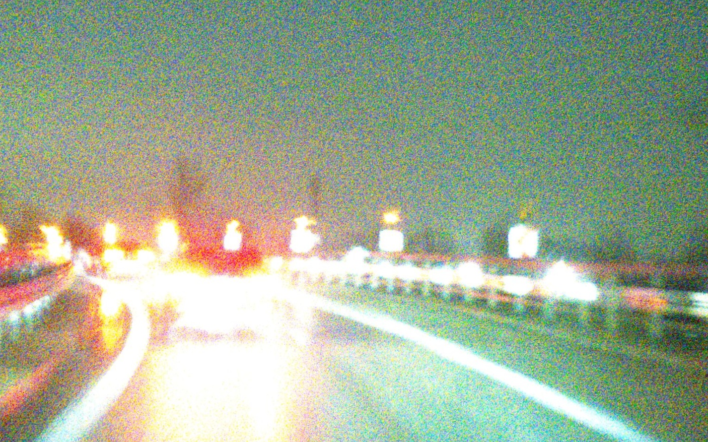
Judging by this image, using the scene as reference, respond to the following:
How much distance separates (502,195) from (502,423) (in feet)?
37.1

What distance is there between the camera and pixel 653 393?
26.4 feet

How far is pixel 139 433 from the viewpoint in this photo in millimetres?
6228

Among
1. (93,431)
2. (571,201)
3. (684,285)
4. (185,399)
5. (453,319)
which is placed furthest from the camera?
(571,201)

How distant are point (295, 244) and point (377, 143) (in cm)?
863

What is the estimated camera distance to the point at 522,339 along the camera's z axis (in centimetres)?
1249

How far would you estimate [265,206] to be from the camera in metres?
32.4

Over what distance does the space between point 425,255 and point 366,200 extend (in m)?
2.44

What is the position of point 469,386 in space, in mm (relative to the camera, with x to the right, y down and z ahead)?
(1205, 1649, 8377)

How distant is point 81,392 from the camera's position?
773 centimetres

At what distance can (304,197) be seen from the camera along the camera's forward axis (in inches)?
1281

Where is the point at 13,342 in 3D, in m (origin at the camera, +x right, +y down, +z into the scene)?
(-4.44, 1.50, 10.29)

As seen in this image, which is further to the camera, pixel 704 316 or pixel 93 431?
pixel 704 316

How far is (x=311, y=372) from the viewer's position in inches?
356

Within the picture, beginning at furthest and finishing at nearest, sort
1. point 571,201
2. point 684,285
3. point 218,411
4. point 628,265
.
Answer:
1. point 571,201
2. point 628,265
3. point 684,285
4. point 218,411

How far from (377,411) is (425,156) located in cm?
1854

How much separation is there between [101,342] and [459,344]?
518cm

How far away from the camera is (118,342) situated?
11.6 metres

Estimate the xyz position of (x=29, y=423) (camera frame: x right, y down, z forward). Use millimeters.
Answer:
(-2605, 1551, 6315)

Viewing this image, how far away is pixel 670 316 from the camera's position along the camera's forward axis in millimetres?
12383

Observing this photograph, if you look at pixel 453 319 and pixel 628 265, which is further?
pixel 453 319

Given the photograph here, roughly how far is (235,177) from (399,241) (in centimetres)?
1628

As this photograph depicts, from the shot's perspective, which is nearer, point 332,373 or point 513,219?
point 332,373
